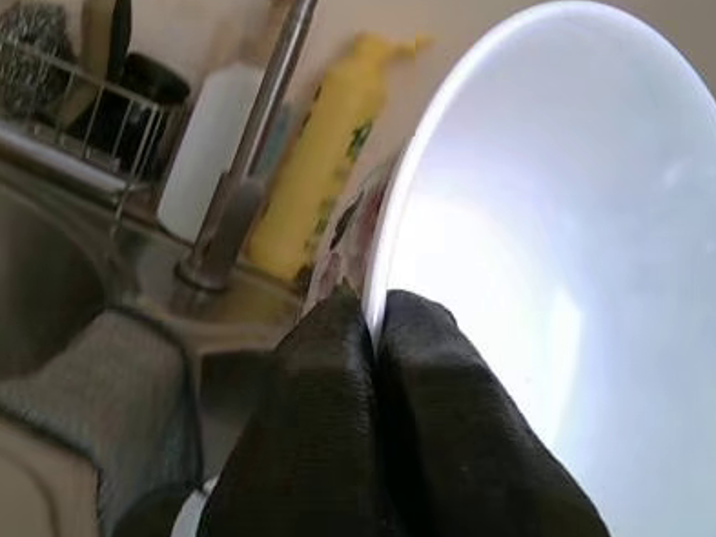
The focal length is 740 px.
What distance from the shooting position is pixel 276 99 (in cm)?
44.3

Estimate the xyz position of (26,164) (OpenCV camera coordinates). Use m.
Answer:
(-0.232, -0.073, 0.498)

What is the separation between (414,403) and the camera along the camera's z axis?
0.071 metres

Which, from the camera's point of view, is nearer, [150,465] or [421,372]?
[421,372]

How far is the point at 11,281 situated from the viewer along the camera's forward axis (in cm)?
45.9

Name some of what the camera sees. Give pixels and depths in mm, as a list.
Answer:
- white bowl [591, 319]: 187 mm

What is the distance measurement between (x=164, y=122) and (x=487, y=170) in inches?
15.46

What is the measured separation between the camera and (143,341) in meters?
0.347

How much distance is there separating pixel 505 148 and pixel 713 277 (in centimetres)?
6.0

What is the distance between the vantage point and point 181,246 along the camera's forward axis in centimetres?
50.6

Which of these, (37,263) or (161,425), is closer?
(161,425)

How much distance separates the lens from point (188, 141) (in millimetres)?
505

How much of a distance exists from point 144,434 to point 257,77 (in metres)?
0.273

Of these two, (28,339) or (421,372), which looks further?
(28,339)

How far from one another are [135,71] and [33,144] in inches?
3.43

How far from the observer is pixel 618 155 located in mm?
167

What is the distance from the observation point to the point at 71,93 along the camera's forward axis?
0.492m

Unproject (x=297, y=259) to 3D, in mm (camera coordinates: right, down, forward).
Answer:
(-45, -7, 539)
